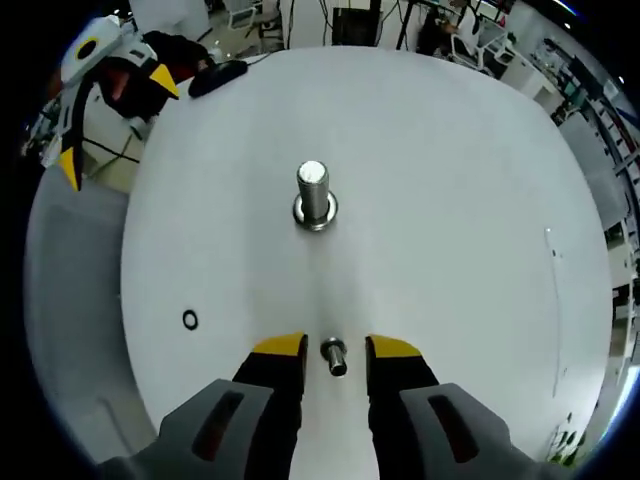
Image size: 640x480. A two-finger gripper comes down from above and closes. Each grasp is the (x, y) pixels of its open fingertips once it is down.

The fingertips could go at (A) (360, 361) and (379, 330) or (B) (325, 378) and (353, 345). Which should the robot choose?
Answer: B

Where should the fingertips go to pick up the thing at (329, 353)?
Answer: [[323, 375], [343, 340]]

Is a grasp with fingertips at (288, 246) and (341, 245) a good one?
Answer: No

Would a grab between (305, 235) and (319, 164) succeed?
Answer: Yes

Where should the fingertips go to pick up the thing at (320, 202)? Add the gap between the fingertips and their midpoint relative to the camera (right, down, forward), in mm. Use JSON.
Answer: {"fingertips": [[285, 194], [342, 194]], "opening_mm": 41, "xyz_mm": [-10, -36, 149]}

